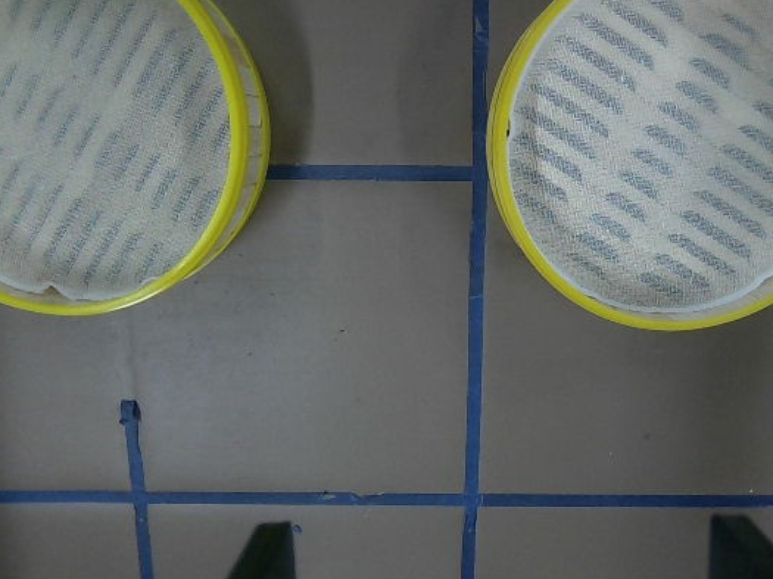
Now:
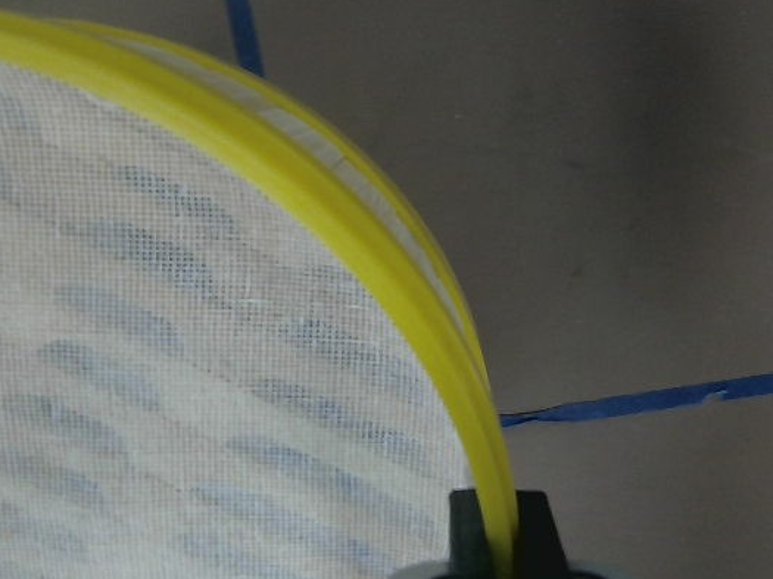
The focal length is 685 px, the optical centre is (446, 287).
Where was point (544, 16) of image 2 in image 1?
out of view
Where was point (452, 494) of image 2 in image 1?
moved
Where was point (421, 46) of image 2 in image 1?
out of view
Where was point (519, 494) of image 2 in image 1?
on the gripper
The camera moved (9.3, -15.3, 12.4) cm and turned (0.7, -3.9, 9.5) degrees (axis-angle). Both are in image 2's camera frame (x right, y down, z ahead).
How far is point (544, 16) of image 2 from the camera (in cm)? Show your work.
In image 1: out of view, so can't triangulate
Estimated depth ≈ 28.6 cm
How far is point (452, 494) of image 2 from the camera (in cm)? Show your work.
In image 1: it moved, so can't triangulate
Estimated depth ≈ 15.6 cm
